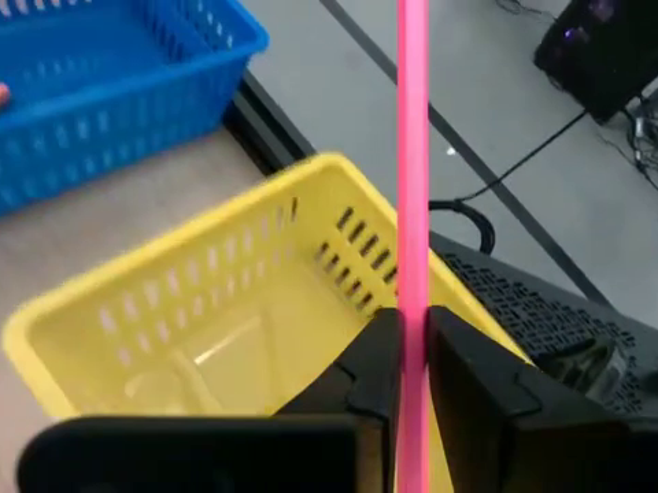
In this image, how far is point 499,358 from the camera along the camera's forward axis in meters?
0.07

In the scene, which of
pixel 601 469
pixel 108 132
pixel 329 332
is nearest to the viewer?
pixel 601 469

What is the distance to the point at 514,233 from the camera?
142.6 centimetres

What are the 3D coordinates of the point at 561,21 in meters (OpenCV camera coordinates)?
(1.001, -0.972, 1.821)

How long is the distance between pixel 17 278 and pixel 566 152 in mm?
1937

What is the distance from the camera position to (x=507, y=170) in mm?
1528

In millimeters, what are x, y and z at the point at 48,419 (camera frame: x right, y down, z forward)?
(-91, 57, 153)

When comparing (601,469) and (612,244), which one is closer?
(601,469)

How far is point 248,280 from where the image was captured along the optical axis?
175mm

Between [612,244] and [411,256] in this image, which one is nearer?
[411,256]

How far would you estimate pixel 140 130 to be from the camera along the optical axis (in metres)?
0.18

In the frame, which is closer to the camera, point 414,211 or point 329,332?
point 414,211

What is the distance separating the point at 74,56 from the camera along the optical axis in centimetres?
21.7

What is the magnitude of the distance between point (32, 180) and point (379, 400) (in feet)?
0.51

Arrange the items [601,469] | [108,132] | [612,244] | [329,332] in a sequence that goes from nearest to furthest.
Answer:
[601,469], [108,132], [329,332], [612,244]

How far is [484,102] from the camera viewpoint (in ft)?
5.61

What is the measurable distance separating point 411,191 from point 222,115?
138 mm

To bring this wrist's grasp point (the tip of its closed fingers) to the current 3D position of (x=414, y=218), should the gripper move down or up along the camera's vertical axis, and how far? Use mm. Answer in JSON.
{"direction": "up", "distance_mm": 26}

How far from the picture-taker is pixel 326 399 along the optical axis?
62 millimetres

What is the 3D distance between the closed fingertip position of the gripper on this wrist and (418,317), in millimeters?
5

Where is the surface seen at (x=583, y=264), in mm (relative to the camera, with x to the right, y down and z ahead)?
(878, 64, 1455)

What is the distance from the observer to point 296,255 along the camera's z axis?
18.9 cm

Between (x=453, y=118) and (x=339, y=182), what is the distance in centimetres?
157.5

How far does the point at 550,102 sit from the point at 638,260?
0.77m

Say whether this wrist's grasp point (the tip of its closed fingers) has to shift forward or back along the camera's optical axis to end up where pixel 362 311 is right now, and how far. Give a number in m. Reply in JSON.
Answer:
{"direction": "forward", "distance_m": 0.079}

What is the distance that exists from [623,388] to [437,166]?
1017 mm

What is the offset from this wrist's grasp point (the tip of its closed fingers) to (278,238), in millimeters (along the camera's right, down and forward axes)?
(-39, -22, 63)
